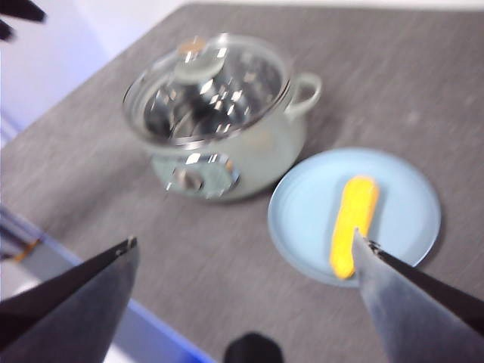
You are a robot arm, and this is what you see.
(1) To separate the corn from the steamer by inserting the gripper between them, on which side of the steamer does it enter in the image, right or left? Return JSON.
Solution: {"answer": "right"}
(2) After mirroring the image top-to-bottom, on which side of the gripper, right or left, would the corn sit? Return JSON.
Solution: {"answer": "right"}
